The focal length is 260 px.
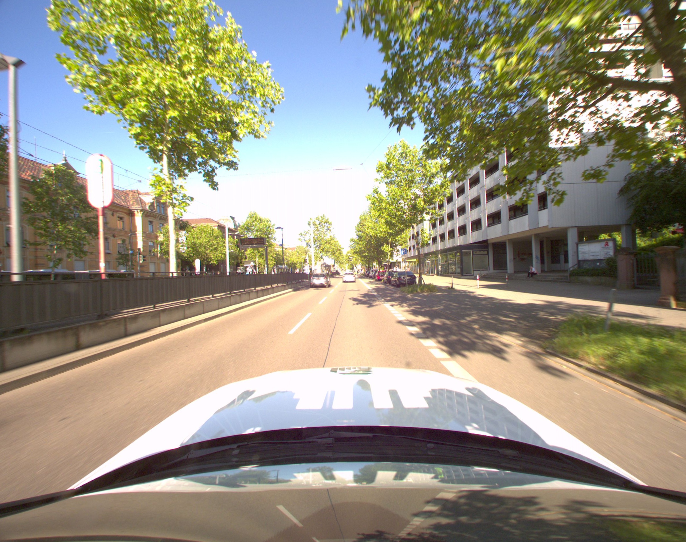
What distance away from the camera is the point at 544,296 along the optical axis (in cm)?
1182

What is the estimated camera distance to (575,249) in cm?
1982

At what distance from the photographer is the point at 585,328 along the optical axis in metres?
4.86

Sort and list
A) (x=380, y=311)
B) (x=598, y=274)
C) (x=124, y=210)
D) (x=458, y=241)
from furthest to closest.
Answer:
(x=124, y=210), (x=458, y=241), (x=598, y=274), (x=380, y=311)

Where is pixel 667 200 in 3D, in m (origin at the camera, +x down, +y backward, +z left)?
(-4.27, -16.12, -20.05)

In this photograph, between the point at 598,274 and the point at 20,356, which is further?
the point at 598,274

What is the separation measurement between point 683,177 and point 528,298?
15427 millimetres

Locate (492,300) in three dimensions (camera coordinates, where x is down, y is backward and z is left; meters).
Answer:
(1.32, -11.10, -6.26)

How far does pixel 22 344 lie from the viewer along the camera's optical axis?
3.93m

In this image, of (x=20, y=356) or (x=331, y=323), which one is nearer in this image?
(x=20, y=356)

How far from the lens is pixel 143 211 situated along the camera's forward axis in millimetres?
48010

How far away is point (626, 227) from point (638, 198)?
264 cm

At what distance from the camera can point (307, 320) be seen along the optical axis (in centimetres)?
772

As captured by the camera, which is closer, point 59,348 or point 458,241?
point 59,348

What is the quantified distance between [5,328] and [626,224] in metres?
31.5

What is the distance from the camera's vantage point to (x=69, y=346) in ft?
15.0

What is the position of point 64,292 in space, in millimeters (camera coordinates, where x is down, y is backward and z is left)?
(416, -4664, 5141)

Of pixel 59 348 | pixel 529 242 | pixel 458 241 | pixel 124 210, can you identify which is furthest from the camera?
pixel 124 210

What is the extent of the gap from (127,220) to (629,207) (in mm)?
68021

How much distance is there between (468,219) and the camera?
34067mm

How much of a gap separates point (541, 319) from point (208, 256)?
179 ft

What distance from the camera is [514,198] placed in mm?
6564

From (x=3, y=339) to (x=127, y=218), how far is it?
2250 inches
